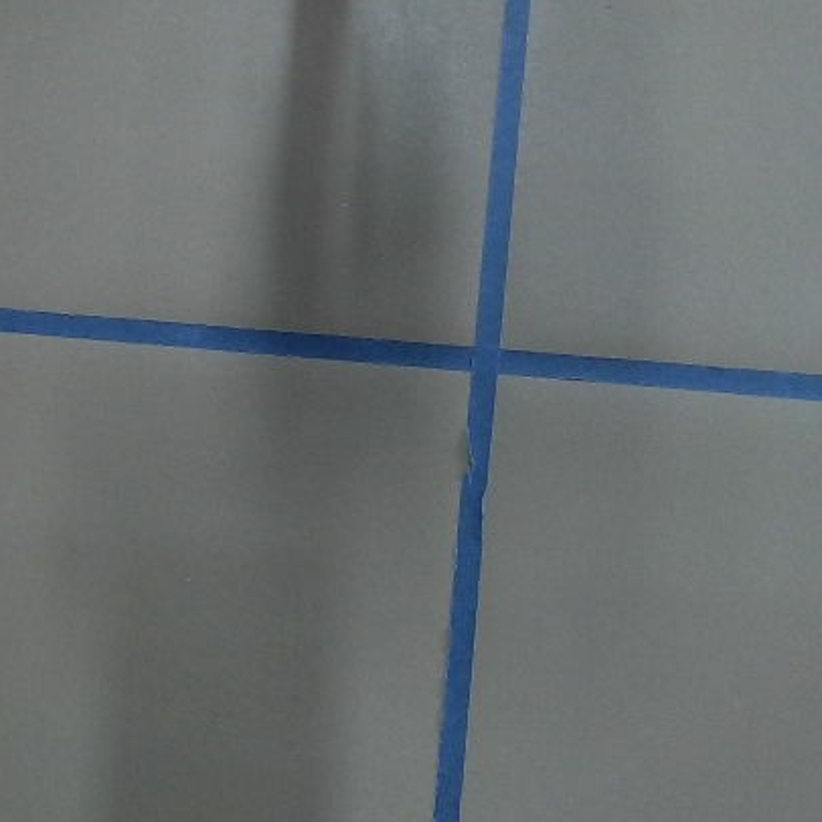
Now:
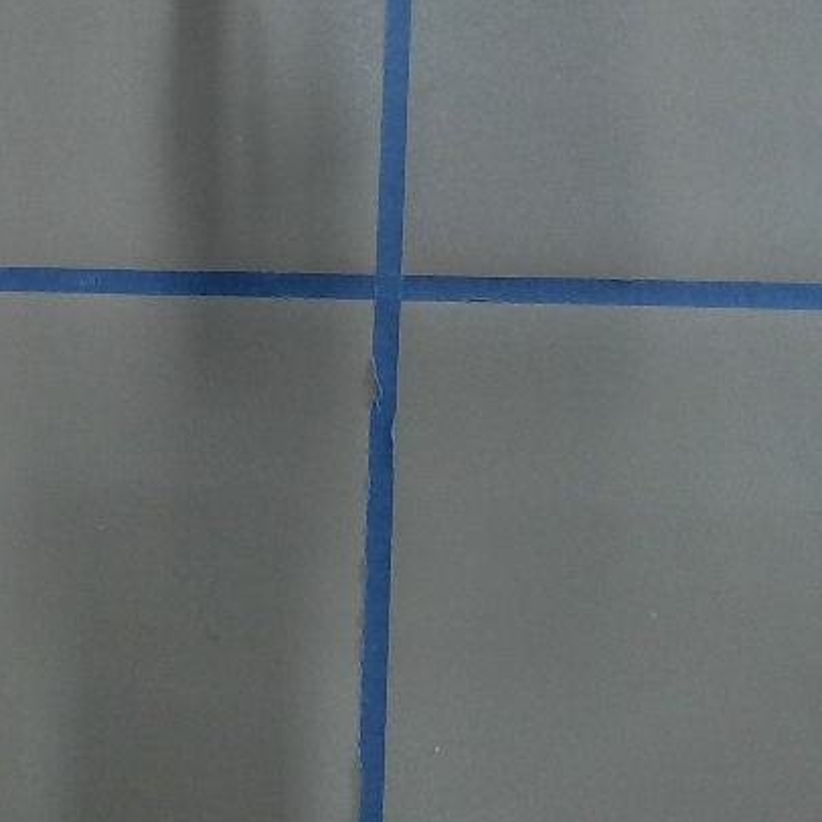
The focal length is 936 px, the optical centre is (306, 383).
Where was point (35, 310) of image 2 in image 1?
[135, 361]
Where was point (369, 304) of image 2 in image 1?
[466, 376]
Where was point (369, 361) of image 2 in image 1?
[463, 432]
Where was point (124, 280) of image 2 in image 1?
[224, 337]
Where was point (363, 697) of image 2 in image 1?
[440, 766]
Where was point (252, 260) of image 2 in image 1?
[351, 325]
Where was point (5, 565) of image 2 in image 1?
[91, 611]
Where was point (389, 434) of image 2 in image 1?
[479, 506]
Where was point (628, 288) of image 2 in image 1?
[725, 376]
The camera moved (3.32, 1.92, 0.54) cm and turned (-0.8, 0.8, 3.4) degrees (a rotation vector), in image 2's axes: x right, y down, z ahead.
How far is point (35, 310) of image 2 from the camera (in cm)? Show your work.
Same point in image 1: (135, 361)
Lens distortion: small
With the camera's turn undone = (135, 361) rotated by (0.8, -0.8, -3.4) degrees = (120, 358)
Parallax in x = 120 − 35 = 85 px
Pixels from centre = 120 − 306 = -186 px
Depth = (focal length × move right − pixels from centre × move ahead) ÷ parallax = (936 × 3.32 − (-186) × 0.54) ÷ 85 = (3107.52 − (-100.44)) ÷ 85 = 3207.96 ÷ 85 = 37.7 cm
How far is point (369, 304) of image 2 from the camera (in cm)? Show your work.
Same point in image 1: (466, 376)
Lens distortion: small
With the camera's turn undone = (466, 376) rotated by (0.8, -0.8, -3.4) degrees = (452, 354)
Parallax in x = 452 − 369 = 83 px
Pixels from centre = 452 − 306 = 146 px
Depth = (focal length × move right − pixels from centre × move ahead) ÷ parallax = (936 × 3.32 − 146 × 0.54) ÷ 83 = (3107.52 − 78.84) ÷ 83 = 3028.68 ÷ 83 = 36.5 cm
